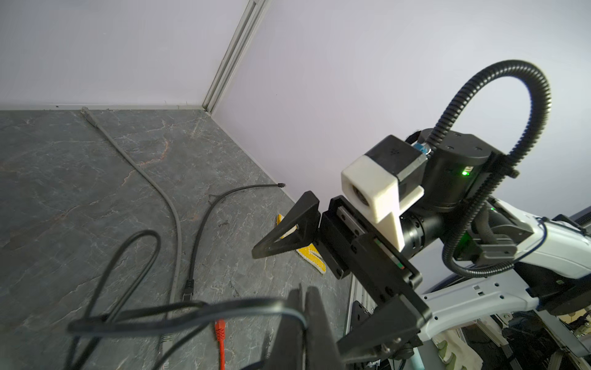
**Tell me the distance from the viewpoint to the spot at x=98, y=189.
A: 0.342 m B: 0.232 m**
A

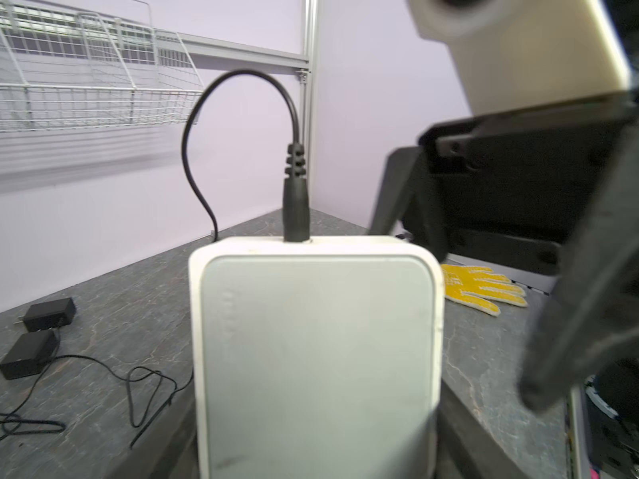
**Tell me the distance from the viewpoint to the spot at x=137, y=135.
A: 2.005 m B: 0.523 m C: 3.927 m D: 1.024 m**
B

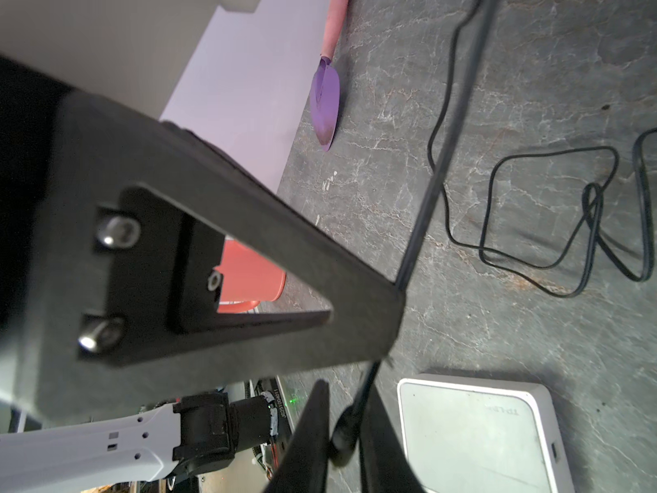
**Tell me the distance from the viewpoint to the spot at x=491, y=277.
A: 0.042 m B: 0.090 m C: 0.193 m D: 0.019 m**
C

